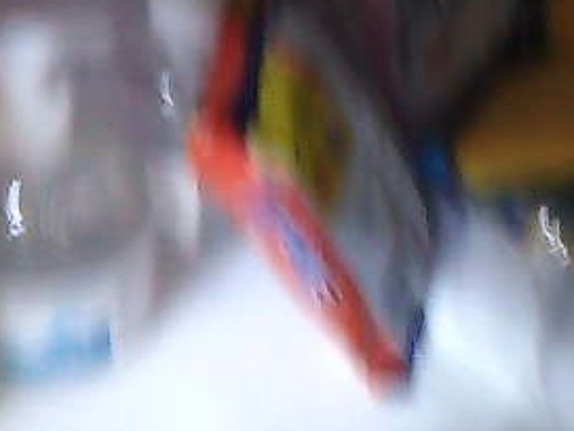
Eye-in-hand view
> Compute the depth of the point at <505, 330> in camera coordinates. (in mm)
about 434 mm
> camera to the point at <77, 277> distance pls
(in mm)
about 365 mm
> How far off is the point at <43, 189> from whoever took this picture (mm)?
about 350 mm
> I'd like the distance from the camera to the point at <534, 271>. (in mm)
about 446 mm
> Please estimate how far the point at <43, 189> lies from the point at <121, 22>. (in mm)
about 82 mm
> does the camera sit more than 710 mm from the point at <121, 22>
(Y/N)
N
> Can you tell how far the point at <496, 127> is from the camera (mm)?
about 468 mm
